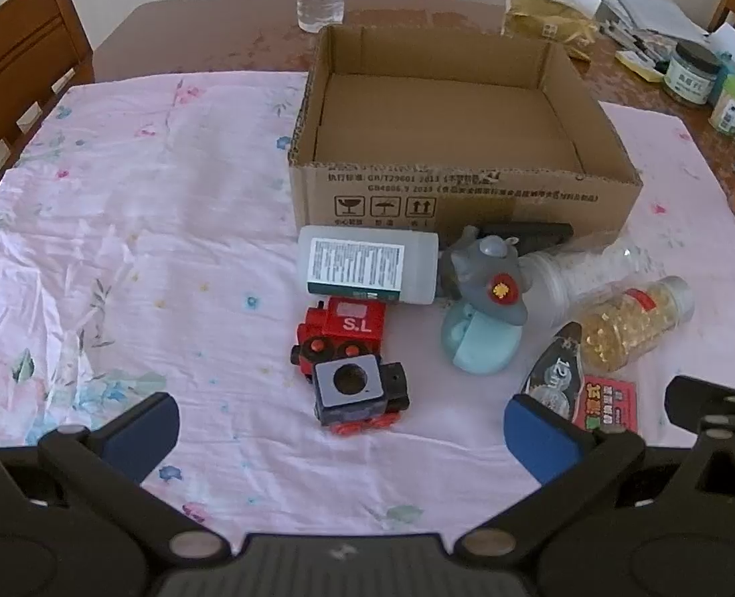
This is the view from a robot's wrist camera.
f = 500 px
Which one is closer to the lens, pixel (273, 466) or pixel (227, 256), in this image? Reply in plain English. -> Pixel (273, 466) is closer.
how about pixel (691, 154), is it farther than 30 in from the camera
Reply YES or NO. -> NO
How much distance lies between pixel (619, 280) and pixel (179, 172), point to point? Give it in inches. Round it. Reply in plain English. -> About 14 in apart.
Determine whether pixel (619, 280) or pixel (197, 197) is closer to the camera. Reply in plain English. -> Going with pixel (619, 280).
whether pixel (179, 172) is farther from the viewer than pixel (65, 308)
Reply YES or NO. -> YES
From pixel (691, 154), how far is pixel (227, 256)? Give it in inches. Round it. Reply in plain English. -> Estimated: 20 in.
